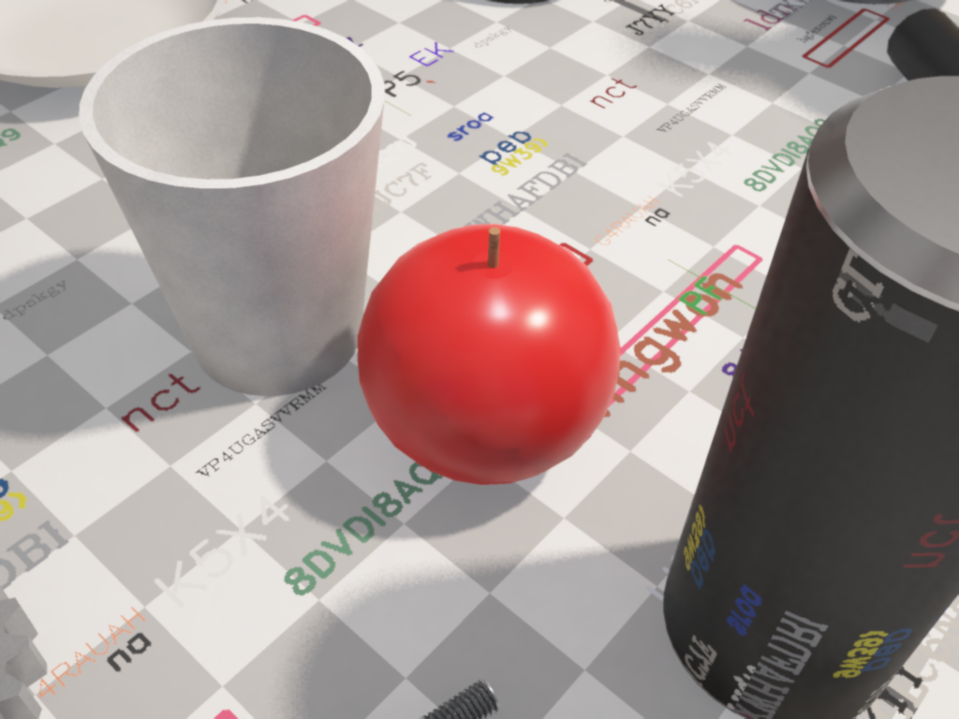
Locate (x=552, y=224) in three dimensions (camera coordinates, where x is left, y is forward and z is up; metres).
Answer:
(-0.024, 0.331, 0.045)

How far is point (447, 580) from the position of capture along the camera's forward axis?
0.24 metres

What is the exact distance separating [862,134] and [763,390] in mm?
43

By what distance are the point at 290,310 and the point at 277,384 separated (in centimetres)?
3.2

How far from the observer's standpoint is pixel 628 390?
28.3 centimetres

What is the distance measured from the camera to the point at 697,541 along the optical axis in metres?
0.20

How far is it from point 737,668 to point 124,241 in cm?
22.7

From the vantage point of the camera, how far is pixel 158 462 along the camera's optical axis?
26.2 cm

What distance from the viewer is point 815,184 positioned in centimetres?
13.8

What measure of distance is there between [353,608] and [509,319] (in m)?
0.08

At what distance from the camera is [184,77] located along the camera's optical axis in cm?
25.9

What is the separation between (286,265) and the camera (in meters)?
0.24

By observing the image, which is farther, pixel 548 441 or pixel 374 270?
pixel 374 270

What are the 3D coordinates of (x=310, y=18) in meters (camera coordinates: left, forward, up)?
(0.071, 0.415, 0.142)

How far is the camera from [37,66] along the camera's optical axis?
0.38 meters

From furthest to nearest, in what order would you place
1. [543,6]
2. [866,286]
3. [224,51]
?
[543,6], [224,51], [866,286]

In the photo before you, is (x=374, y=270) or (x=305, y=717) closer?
(x=305, y=717)
